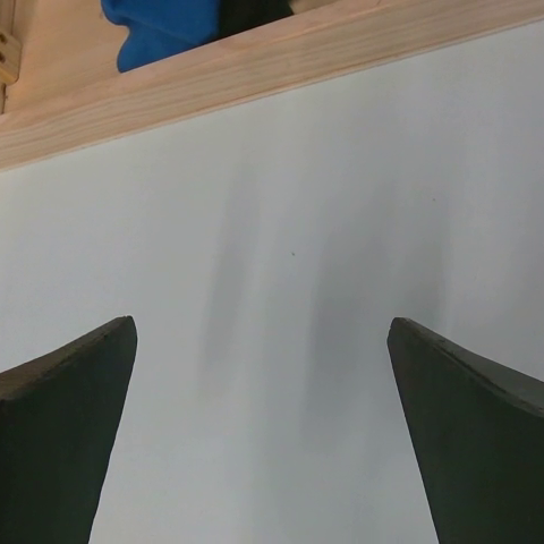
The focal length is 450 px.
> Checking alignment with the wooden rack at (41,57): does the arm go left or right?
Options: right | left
left
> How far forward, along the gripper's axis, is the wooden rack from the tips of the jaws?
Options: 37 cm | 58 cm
37 cm
